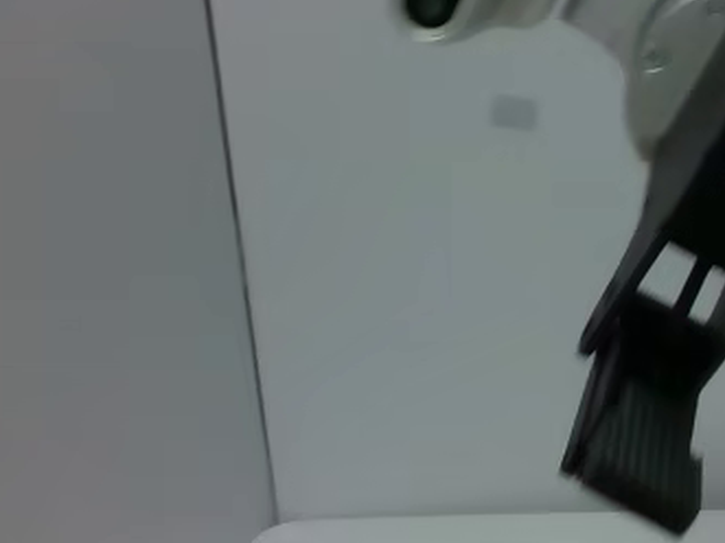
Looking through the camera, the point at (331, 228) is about 0.91 m away.
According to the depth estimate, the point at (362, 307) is 0.91 m from the camera.
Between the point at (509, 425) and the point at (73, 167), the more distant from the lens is the point at (509, 425).
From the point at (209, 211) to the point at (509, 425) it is 0.25 m.
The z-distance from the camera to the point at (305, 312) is 0.92 m.
